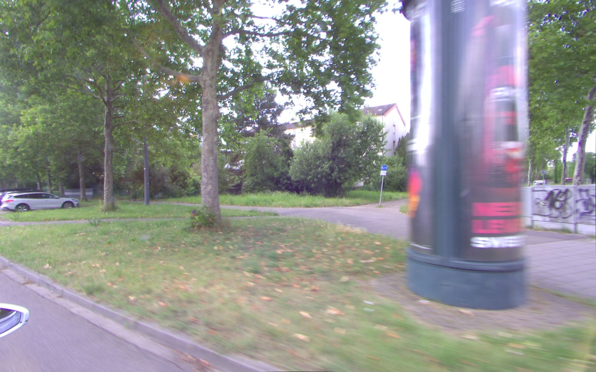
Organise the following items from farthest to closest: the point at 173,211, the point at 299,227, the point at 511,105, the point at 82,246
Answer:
the point at 173,211, the point at 299,227, the point at 82,246, the point at 511,105

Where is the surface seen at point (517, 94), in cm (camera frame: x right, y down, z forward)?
(269, -115, 373)

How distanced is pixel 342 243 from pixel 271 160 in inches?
963

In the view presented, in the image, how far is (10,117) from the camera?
28385mm

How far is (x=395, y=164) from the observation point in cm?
4500

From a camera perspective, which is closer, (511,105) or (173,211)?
(511,105)

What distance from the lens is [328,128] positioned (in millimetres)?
25240

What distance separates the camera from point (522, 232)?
381 centimetres

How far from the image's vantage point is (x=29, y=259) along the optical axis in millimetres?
6248

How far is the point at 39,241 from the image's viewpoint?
26.1ft

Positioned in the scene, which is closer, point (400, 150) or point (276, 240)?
point (276, 240)

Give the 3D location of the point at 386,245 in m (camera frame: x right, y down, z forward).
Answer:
(2.29, 1.36, 7.96)

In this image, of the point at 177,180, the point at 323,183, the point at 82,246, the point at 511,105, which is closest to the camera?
the point at 511,105

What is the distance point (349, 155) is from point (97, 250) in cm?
2200

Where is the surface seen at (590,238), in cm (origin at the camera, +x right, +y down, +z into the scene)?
(806, 125, 841)

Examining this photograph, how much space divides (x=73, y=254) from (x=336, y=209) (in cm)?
1518

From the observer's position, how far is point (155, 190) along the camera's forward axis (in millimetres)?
34999

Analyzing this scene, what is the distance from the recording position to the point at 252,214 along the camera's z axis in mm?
15915

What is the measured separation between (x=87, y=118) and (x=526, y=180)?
2937cm

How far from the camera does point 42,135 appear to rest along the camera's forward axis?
22297 mm

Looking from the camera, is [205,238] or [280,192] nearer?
[205,238]

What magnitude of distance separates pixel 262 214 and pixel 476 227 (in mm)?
13420

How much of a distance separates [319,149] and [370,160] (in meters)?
6.89
